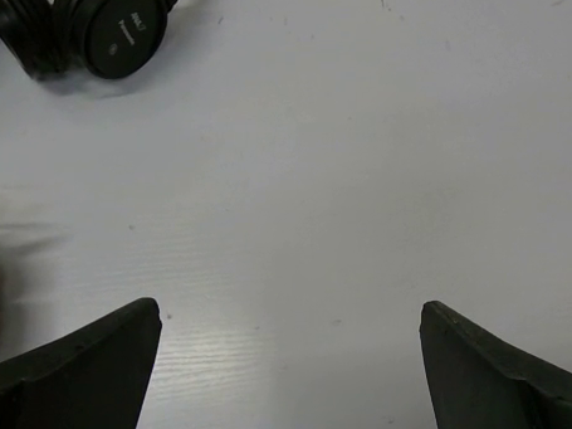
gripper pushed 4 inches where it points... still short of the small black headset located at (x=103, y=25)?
Yes.
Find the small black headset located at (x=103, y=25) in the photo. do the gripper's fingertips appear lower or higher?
The gripper's fingertips are lower in the photo.
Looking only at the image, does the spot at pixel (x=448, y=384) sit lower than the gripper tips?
Yes.
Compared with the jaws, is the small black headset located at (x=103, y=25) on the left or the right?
Left, judging by the image.
